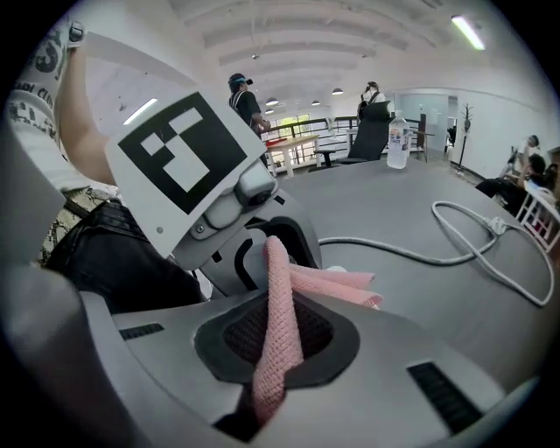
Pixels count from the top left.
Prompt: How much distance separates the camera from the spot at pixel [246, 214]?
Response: 107mm.

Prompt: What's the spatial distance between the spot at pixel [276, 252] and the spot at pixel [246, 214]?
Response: 40mm.

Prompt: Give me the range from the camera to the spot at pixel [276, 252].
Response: 110mm.

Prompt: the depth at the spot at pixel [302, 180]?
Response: 420mm.

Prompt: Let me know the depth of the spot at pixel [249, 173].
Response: 82mm.

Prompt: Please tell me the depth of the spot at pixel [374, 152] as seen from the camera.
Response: 909mm.

